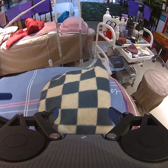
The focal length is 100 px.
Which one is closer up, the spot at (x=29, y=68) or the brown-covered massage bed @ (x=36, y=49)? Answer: The brown-covered massage bed @ (x=36, y=49).
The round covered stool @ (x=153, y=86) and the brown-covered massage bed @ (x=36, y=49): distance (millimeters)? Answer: About 1173 mm.
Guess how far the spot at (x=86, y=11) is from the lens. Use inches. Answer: About 101.2 in.
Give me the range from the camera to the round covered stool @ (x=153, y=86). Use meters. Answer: About 0.602 m.
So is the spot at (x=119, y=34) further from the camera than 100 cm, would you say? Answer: No.
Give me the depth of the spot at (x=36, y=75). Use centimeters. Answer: About 41.3 cm.
